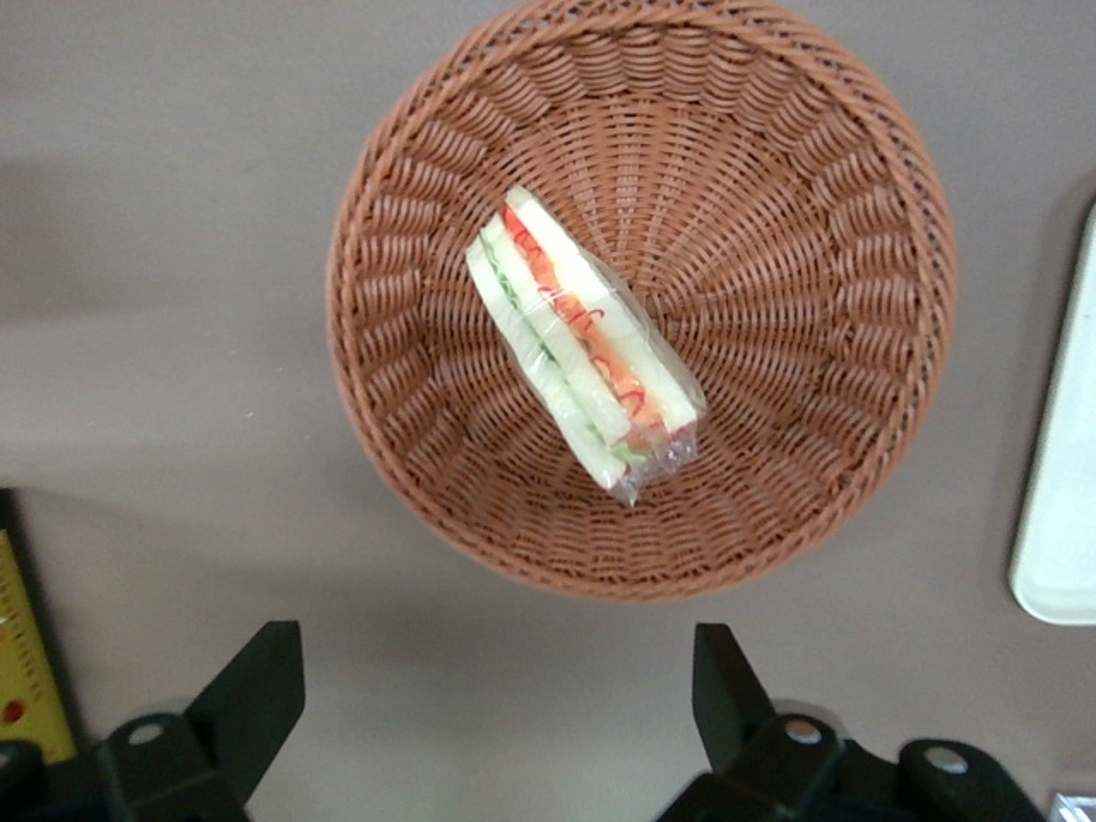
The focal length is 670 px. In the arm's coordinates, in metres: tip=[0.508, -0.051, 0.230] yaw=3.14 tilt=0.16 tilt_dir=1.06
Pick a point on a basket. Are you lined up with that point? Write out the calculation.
Basket: at (428, 428)
Where the gripper would land: (560, 391)
Offset right in the image ≈ -0.070 m
Offset up in the image ≈ -0.014 m
Image right, in the arm's axes = (cos(yaw), sin(yaw)) = (cos(3.14), sin(3.14)) = (-1.000, 0.002)
Image up, in the arm's axes = (-sin(yaw), cos(yaw)) = (-0.002, -1.000)
Move = offset right × image right + offset up × image up = -0.070 × (-1.000, 0.002) + (-0.014) × (-0.002, -1.000) = (0.070, 0.014) m
Goal = tip + move = (0.508, -0.051) + (0.070, 0.014) = (0.578, -0.037) m
Length of the move = √(0.070² + 0.014²) = 0.071 m
Lined up (within 0.02 m)? 0.071 ≥ 0.02, so no
